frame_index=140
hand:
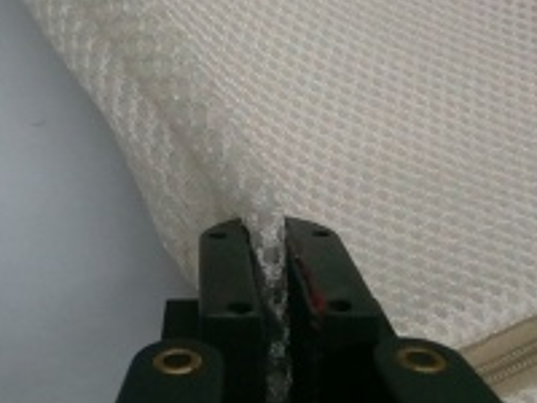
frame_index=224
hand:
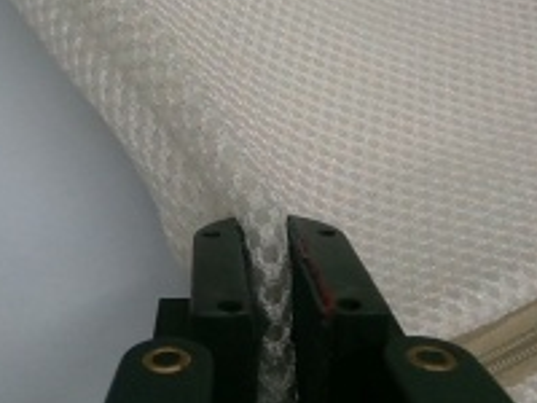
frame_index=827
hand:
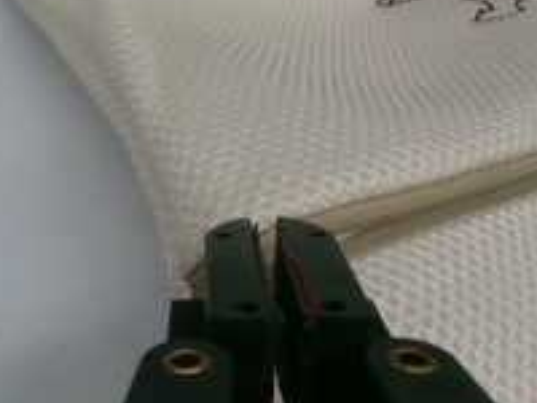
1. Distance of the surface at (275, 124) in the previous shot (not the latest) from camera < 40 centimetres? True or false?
true
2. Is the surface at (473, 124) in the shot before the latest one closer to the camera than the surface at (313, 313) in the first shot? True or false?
false
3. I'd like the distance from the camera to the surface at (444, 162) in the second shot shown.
15.4 centimetres
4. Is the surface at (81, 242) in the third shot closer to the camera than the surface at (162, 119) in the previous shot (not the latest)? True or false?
false
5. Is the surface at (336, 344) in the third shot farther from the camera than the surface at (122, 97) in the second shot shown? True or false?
false
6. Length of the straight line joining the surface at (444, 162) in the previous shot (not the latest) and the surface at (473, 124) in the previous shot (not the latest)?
1.9 centimetres
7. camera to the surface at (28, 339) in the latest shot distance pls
17.0 centimetres
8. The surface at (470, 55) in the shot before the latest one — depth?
17.8 centimetres
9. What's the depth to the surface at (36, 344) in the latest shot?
17.0 centimetres
